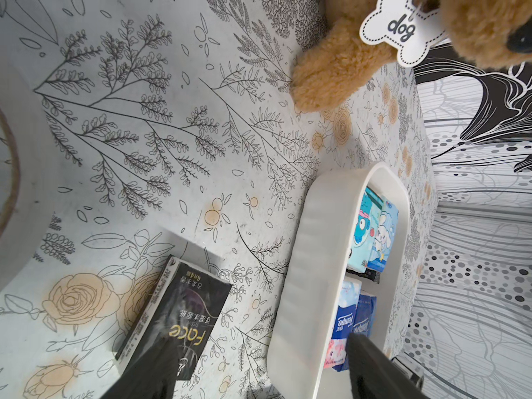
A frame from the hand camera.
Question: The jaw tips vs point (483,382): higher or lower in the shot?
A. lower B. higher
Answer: B. higher

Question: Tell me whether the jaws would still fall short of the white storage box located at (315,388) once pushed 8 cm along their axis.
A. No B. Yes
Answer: A. No

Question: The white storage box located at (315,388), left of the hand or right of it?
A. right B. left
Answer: A. right

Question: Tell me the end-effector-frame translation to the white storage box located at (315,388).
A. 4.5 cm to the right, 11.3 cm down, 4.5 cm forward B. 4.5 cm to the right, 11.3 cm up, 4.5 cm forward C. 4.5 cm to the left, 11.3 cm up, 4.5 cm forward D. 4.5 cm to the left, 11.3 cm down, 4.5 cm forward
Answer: A. 4.5 cm to the right, 11.3 cm down, 4.5 cm forward

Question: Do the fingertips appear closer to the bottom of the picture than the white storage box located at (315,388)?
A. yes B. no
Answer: B. no

